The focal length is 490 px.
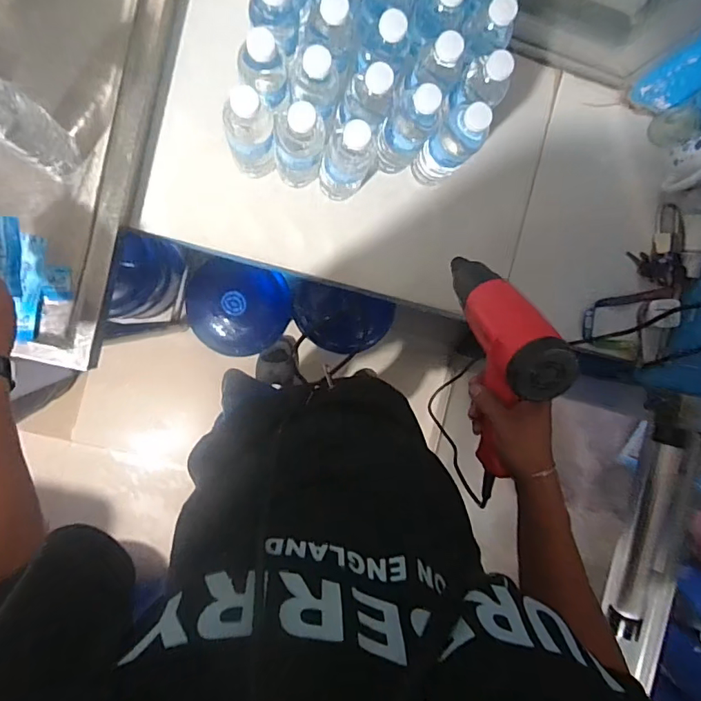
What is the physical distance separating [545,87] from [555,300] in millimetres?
345

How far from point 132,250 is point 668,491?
115.0 cm

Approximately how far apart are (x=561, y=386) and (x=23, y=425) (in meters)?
1.452

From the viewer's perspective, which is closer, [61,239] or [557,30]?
[61,239]

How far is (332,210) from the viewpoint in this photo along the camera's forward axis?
0.768 meters

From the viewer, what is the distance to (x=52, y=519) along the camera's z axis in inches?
56.86

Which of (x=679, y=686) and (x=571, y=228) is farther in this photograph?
(x=679, y=686)

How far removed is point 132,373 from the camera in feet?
5.230

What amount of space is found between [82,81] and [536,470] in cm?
77.8

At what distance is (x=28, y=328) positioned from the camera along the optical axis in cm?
66.5

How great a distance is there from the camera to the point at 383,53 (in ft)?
2.051

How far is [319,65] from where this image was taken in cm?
55.0

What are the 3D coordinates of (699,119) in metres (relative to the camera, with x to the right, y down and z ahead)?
(0.558, -0.369, 0.789)

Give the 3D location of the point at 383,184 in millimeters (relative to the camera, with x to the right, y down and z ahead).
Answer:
(52, -259, 773)

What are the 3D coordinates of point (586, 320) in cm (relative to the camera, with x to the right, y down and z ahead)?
(39.7, -5.1, 83.3)

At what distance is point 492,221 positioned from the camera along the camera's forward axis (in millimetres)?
805

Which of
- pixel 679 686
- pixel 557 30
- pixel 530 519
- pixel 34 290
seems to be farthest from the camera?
pixel 679 686

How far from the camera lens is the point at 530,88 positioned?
795mm

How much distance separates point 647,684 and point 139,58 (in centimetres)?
113.9

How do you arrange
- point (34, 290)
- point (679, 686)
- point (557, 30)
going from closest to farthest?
point (34, 290) → point (557, 30) → point (679, 686)

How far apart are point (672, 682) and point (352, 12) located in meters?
1.732

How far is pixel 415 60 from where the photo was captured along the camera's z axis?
63.1cm

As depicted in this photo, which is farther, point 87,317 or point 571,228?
point 571,228
